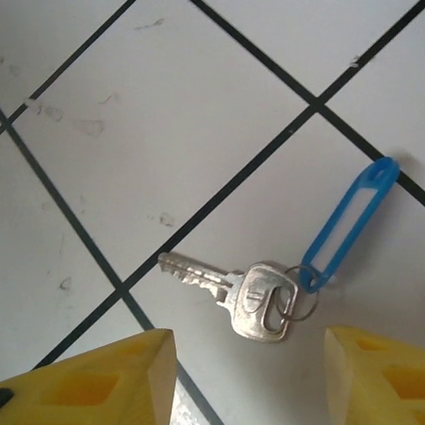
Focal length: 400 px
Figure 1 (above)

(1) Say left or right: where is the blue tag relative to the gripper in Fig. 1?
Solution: right
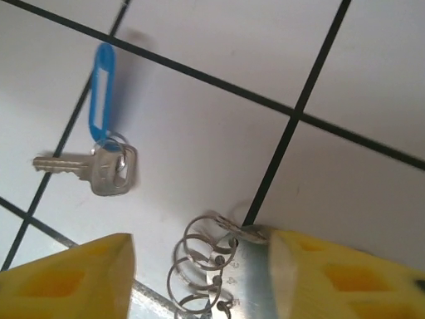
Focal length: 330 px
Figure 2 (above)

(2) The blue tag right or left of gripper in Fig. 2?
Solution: left
